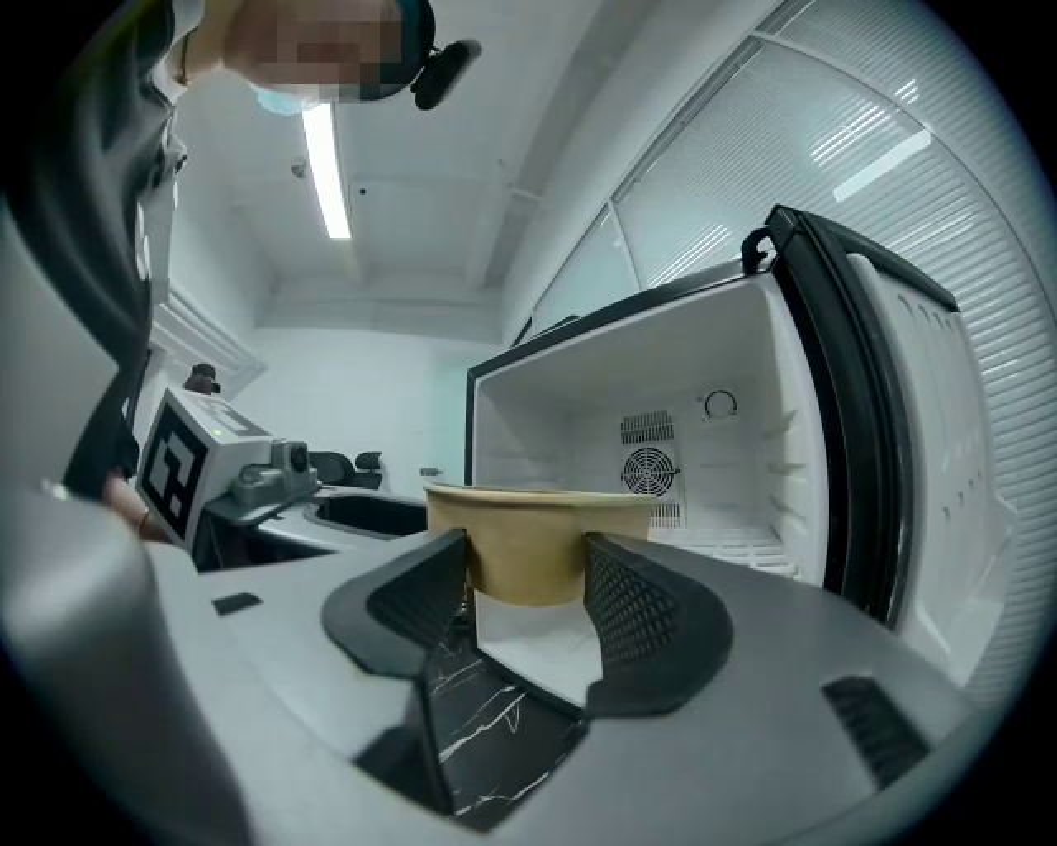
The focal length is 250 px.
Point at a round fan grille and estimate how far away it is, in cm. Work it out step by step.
Pixel: (648, 471)
Edges: (624, 464), (673, 480)
Size in pixels = √((673 − 624)² + (480 − 464)²) = 52 px
Real size ≈ 8.2 cm
Distance = focal length × real size ÷ size in pixels = 250 × 8.2 ÷ 52 = 39.4 cm
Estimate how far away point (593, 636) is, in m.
0.30
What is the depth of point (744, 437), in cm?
29.2
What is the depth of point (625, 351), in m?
0.27
